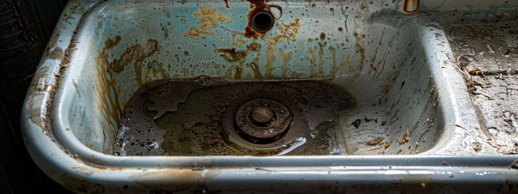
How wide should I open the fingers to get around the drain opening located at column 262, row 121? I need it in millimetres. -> 75 mm
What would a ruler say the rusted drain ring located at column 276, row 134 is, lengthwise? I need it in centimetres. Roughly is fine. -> 11 cm
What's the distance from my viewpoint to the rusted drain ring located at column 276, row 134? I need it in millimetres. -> 745 mm
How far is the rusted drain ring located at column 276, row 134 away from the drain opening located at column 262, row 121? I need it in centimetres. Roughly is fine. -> 3 cm
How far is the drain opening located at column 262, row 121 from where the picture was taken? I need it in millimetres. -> 753 mm
